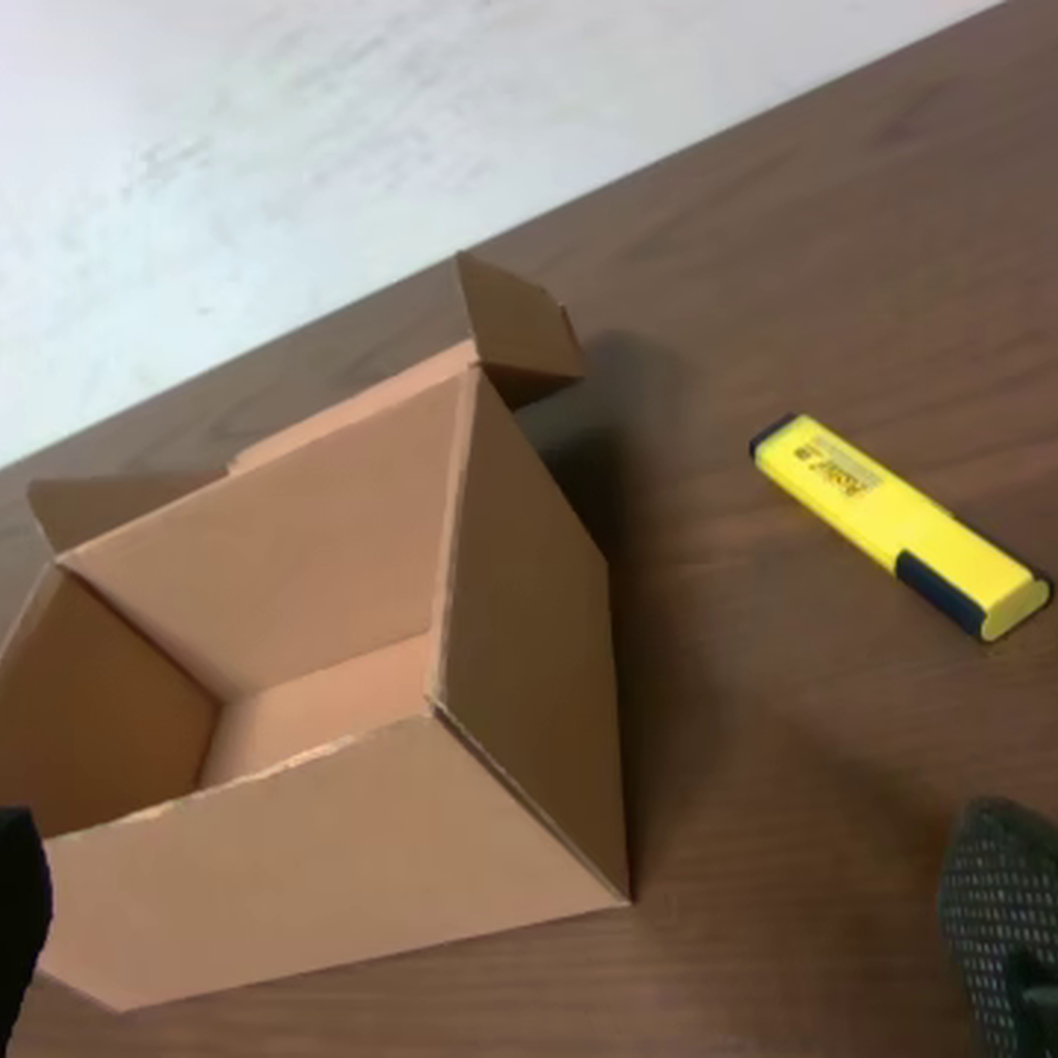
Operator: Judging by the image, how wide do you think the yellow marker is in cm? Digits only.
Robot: 2.4
